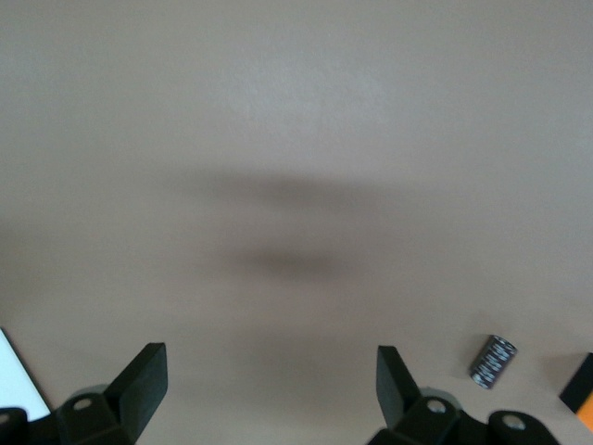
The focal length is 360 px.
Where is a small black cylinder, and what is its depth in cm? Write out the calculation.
Position in the image: (497, 352)
Edges: (477, 383), (506, 340)
Size in the image = √((506 − 477)² + (383 − 340)²) = 52 px
Real size ≈ 6.5 cm
Distance = focal length × real size / size in the image = 360 × 6.5 / 52 = 45.0 cm
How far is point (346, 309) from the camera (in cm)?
45.0
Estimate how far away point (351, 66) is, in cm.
38.2
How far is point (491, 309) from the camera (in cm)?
44.7
